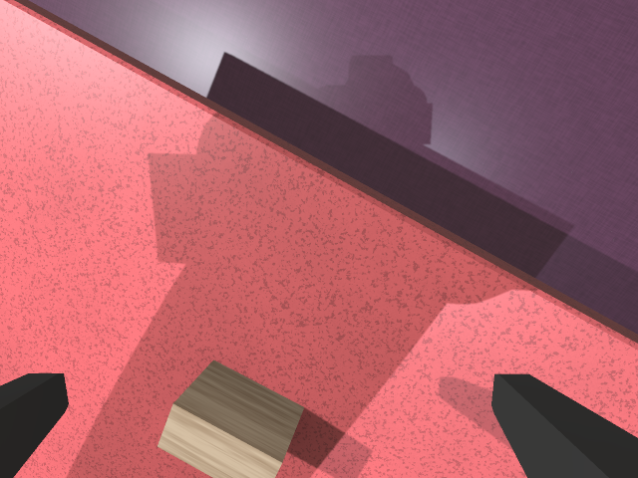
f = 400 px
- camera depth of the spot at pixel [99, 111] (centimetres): 18
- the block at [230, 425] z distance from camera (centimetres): 16
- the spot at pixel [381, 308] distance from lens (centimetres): 17
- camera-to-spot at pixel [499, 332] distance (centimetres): 16
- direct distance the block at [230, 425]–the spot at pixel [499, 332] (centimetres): 12
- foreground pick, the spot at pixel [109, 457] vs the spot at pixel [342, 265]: spot at pixel [342, 265]
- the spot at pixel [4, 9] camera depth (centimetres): 18
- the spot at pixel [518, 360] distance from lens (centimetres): 16
